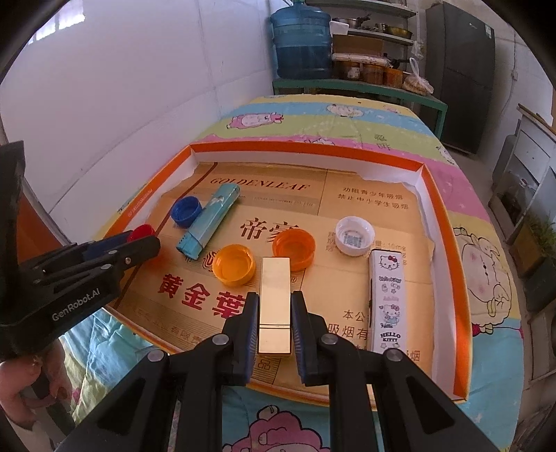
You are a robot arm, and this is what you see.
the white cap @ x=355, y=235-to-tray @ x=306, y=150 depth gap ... 7 cm.
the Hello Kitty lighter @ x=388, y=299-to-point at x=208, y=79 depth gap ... 25 cm.
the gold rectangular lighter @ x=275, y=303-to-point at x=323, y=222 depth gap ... 6 cm.
